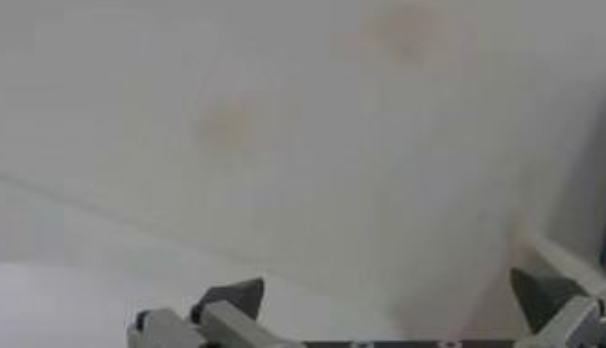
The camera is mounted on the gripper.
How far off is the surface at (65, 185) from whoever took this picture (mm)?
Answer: Maybe 707 mm.
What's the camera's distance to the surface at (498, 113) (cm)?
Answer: 72.7 cm or so.
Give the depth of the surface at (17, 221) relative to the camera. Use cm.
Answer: It's about 61.3 cm away.
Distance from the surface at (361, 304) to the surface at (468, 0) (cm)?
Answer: approx 38.9 cm
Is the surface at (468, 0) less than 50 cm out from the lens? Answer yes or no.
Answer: no
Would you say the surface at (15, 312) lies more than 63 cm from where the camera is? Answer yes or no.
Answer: no
